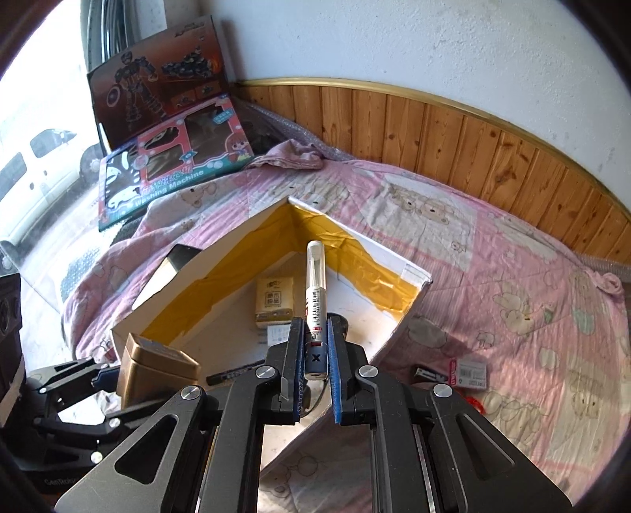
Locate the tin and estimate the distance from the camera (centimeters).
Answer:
(154, 367), 10.8 centimeters

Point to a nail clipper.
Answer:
(430, 373)

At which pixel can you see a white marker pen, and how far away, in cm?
[316,292], 13.1 cm

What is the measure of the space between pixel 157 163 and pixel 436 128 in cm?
72.6

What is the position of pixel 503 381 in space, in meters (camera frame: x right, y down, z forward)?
(0.284, 0.178, 0.245)

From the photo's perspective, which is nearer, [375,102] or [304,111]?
[375,102]

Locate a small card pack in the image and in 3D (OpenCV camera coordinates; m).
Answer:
(471,373), at (0.209, 0.146, 0.244)

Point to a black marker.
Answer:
(233,373)

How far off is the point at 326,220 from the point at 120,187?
24.48 inches

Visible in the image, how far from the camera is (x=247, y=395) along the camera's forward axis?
0.067 meters

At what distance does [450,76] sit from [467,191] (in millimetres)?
287

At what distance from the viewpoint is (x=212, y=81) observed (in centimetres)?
56.5

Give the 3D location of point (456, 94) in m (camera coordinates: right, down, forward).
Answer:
(0.311, -0.360, 0.360)

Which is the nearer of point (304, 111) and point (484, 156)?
point (484, 156)

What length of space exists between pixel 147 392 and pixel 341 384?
114mm

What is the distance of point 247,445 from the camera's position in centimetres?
4.7

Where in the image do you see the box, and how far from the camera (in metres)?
(213, 263), 0.300 metres

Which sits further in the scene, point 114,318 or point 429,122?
point 429,122

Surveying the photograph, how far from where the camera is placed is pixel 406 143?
20.31 inches

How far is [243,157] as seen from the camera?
56.3cm

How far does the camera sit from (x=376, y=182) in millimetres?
561

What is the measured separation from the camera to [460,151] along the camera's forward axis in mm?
446

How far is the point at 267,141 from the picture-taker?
67.4cm
